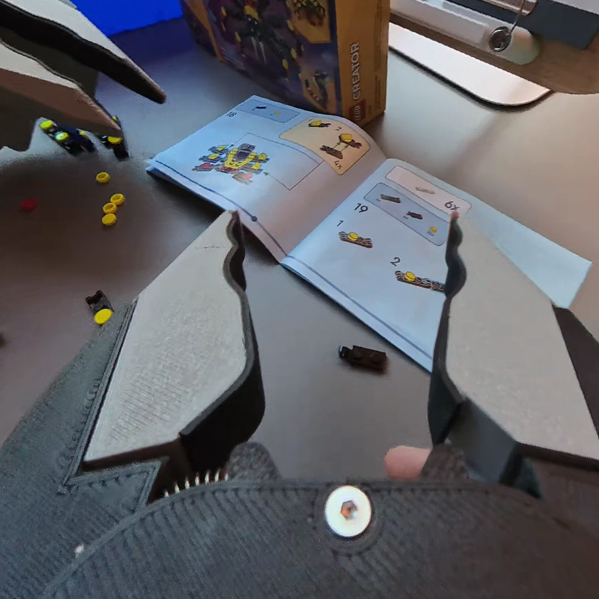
Find the real distance, not the image one, between the spot at pixel x=77, y=236 and the spot at pixel x=30, y=390. Measure in centimeters. Don't use digits.
=> nine centimetres
Find the real distance, not the image one, between the spot at pixel x=484, y=229 and the spot at pixel x=415, y=21. Measure in centimeters. Don't use digits.
=> thirteen centimetres
Find the real distance, not the image one, between the spot at pixel x=105, y=174 and the spot at pixel x=93, y=356. Measure in centimeters. Don't use digits.
=> twenty-two centimetres
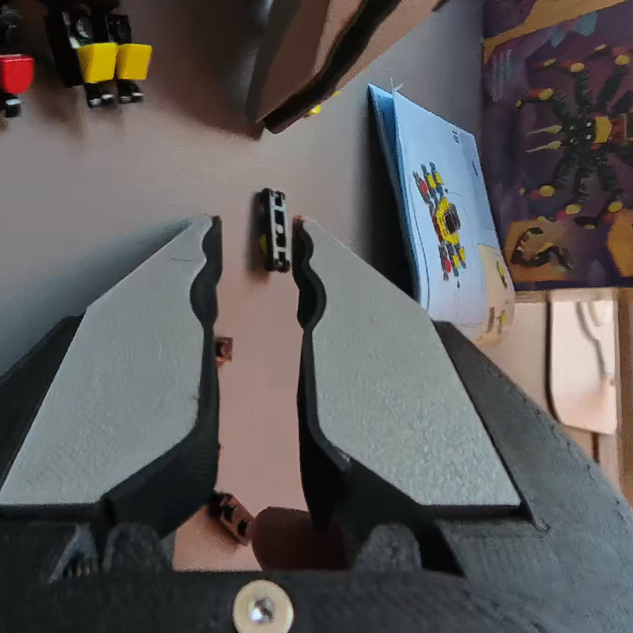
Find the real distance, not the image one, between the spot at pixel x=132, y=493 and the spot at pixel x=292, y=137. Measure in centimeters. Don't use digits.
=> fifteen centimetres
Find the real distance, not the image one, between the spot at pixel x=362, y=453 and the spot at pixel x=241, y=218. Measure in centimeters. Don't use digits.
=> eleven centimetres
Find the real distance, not the image one, between the spot at pixel x=327, y=428 and the spot at pixel x=507, y=47. Measure in centimeters. Don't use digits.
=> thirty centimetres
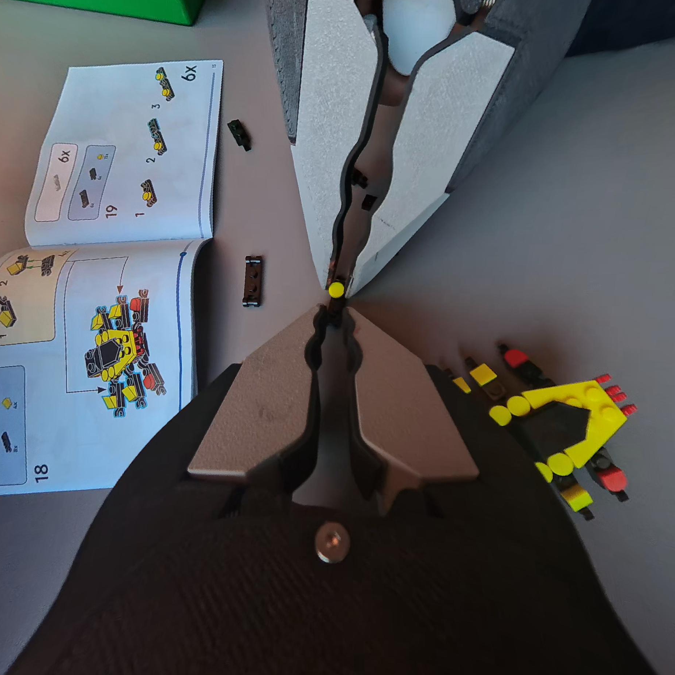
Find the real distance, not the image one, between the spot at pixel x=79, y=383 and the spot at pixel x=146, y=115. Measure in centimeters. Don't use digits.
=> seventeen centimetres
Find the real distance, not the image one, between the spot at pixel x=64, y=145 and the spot at pixel x=424, y=297. Measure in centimeters. Don't use digits.
=> twenty-three centimetres
Find the real distance, not the image one, between the spot at pixel x=432, y=305 and the spot at pixel x=666, y=317. Measure in centimeters. Don't use digits.
=> twelve centimetres
